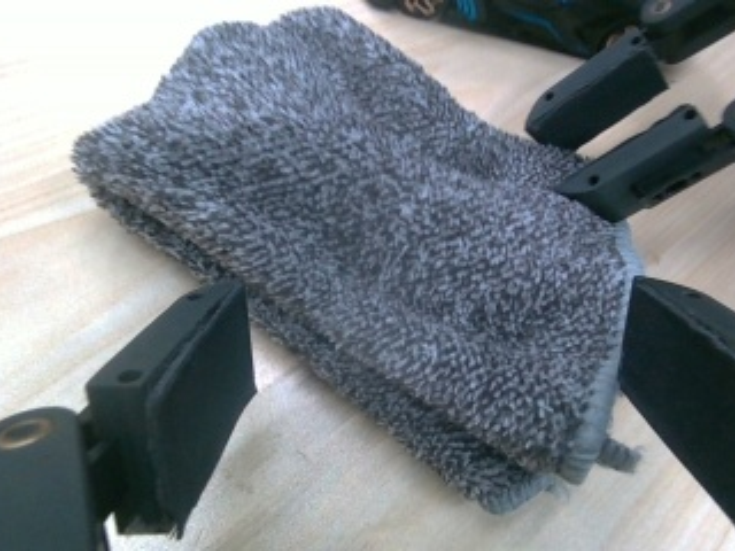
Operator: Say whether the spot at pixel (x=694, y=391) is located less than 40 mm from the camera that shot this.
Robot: no
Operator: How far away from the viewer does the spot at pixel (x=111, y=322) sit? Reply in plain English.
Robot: From where the picture was taken, the spot at pixel (x=111, y=322) is about 129 mm away.
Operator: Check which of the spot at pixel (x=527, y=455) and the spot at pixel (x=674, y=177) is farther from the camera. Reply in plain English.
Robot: Of the spot at pixel (x=527, y=455) and the spot at pixel (x=674, y=177), the more distant from the viewpoint is the spot at pixel (x=674, y=177).
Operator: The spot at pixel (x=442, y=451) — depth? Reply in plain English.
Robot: The estimated depth of the spot at pixel (x=442, y=451) from the camera is 98 mm.
